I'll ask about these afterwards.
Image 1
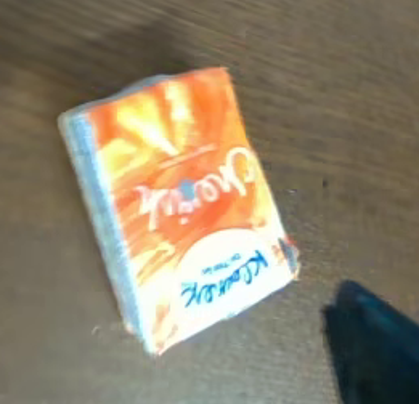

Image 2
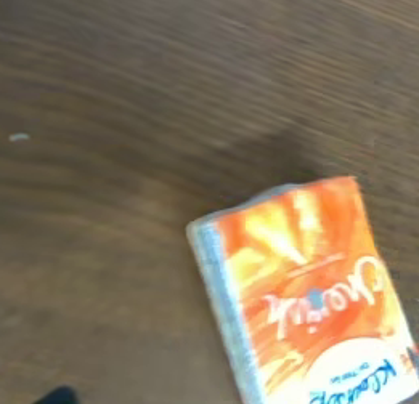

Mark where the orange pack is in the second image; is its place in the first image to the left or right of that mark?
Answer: Left
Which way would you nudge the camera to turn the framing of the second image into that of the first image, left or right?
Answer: Right
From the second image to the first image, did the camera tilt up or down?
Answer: Down
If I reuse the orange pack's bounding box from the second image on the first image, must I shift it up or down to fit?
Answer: Up
